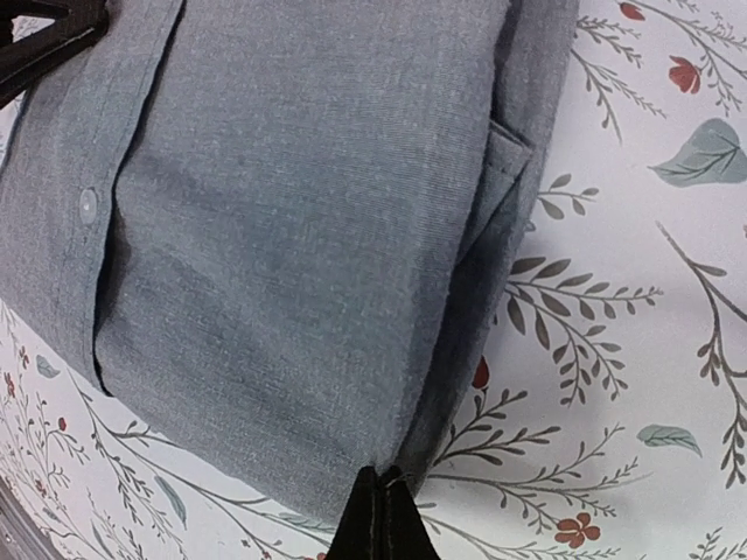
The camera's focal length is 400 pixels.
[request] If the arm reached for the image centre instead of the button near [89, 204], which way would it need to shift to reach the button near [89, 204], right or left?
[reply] left
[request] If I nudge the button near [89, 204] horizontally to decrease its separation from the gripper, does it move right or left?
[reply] right
